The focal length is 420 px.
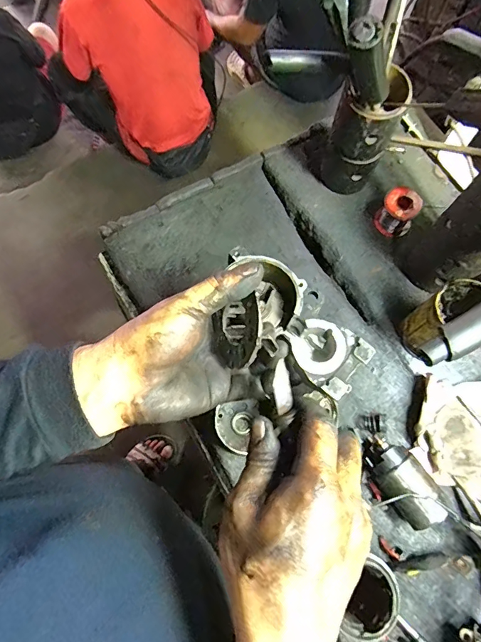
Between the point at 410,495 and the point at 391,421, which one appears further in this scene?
the point at 391,421

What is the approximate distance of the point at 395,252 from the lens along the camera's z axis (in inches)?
23.92

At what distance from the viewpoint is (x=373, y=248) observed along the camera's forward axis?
2.031ft

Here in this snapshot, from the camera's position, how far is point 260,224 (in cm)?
63.1

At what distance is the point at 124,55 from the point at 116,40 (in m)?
0.04

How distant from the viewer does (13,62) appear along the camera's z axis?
1440mm

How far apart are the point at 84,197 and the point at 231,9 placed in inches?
33.78

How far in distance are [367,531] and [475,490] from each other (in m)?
0.34

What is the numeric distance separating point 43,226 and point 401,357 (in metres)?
1.29

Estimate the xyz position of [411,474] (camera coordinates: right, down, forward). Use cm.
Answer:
(19.7, 17.6, 48.4)

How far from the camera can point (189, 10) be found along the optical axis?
116.2cm

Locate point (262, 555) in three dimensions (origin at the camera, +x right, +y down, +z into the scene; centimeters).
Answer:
(1.2, 13.0, 23.3)

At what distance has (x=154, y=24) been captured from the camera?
115.1 centimetres

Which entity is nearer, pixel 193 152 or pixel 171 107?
pixel 171 107

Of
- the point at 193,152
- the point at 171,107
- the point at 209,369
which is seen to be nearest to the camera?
the point at 209,369

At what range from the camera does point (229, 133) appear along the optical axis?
156.3cm

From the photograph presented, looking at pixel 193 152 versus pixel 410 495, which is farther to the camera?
pixel 193 152

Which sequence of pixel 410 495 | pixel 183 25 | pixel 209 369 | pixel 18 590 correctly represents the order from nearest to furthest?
pixel 18 590 → pixel 209 369 → pixel 410 495 → pixel 183 25

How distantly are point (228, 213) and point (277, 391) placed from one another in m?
0.40

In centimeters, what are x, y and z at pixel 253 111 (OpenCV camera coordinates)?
(4.8, -77.1, 154.9)

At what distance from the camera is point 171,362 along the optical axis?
0.933 ft

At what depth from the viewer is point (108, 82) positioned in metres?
1.21

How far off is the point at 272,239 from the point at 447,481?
0.39m
